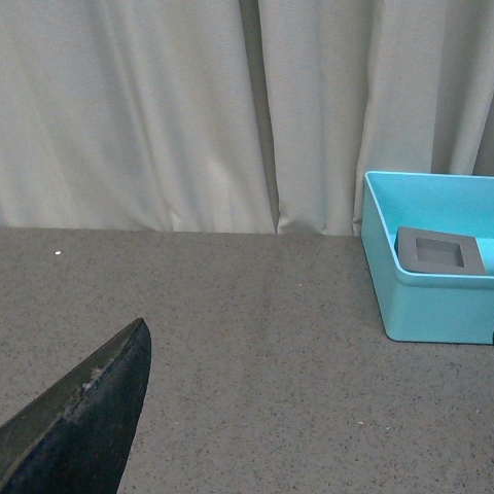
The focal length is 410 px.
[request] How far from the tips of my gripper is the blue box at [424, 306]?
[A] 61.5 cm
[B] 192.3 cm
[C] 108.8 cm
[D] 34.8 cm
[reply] [D] 34.8 cm
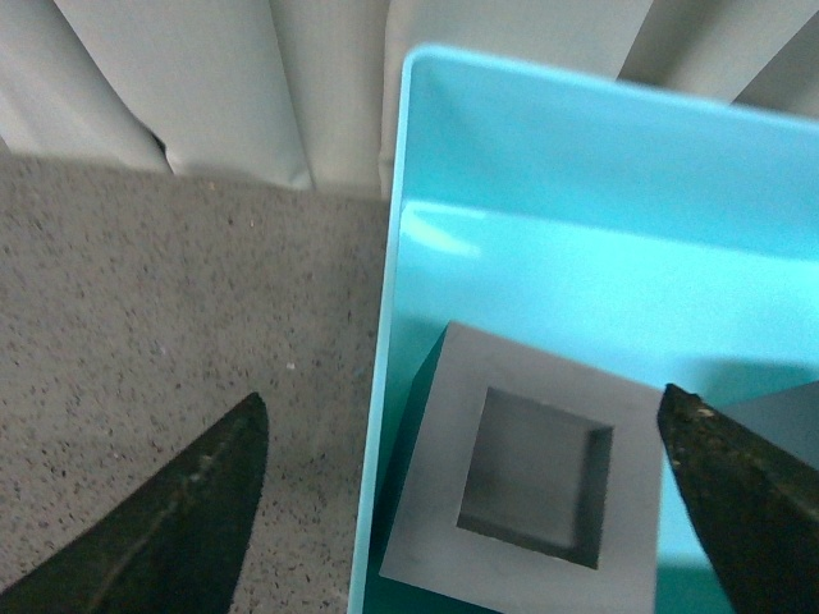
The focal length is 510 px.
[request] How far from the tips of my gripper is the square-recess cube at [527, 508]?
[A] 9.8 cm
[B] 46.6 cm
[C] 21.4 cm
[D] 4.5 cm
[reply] [A] 9.8 cm
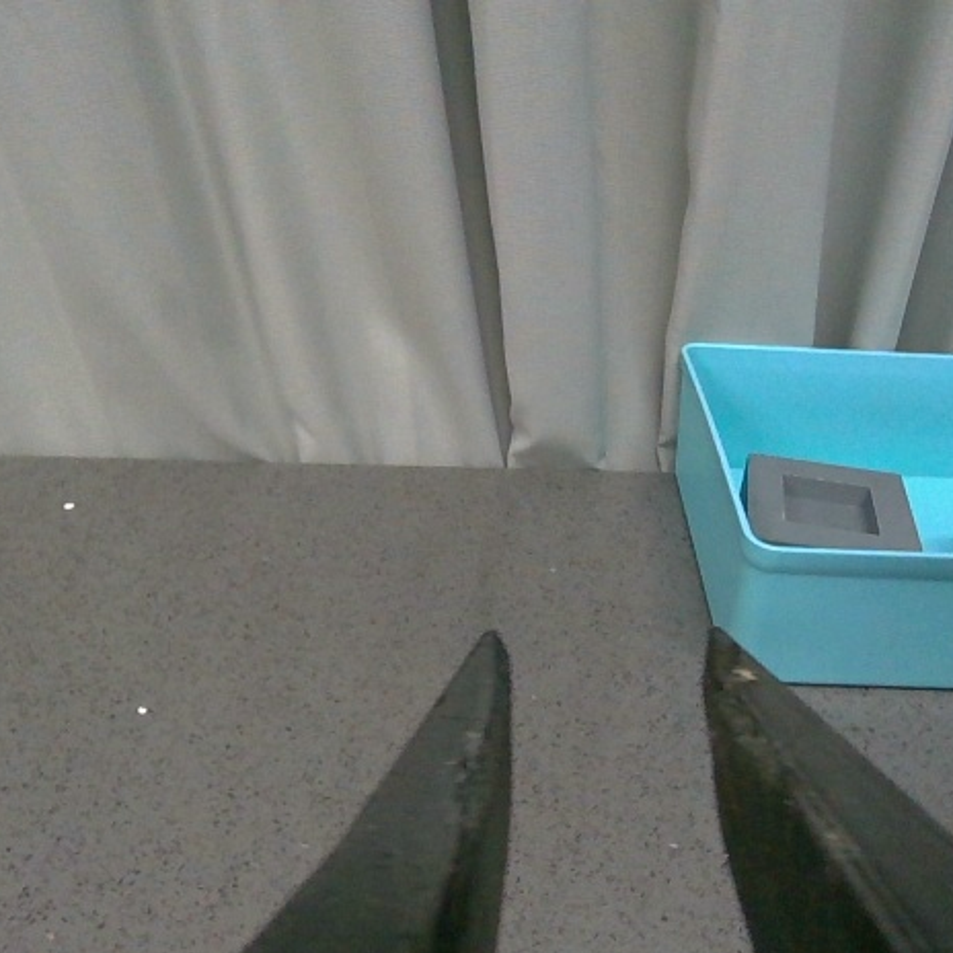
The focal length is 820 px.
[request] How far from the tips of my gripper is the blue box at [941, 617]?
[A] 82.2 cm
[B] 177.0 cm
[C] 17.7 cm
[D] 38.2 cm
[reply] [D] 38.2 cm
